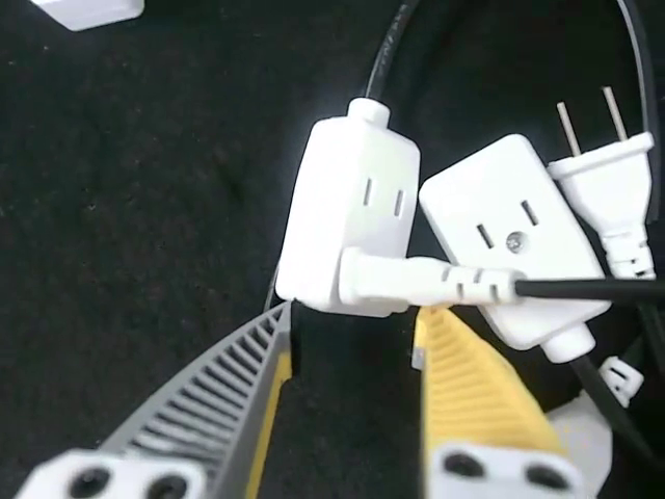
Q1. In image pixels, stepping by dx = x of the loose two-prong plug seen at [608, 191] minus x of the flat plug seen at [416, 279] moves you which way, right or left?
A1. right

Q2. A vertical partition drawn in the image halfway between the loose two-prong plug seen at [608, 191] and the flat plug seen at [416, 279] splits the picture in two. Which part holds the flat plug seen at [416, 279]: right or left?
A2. left

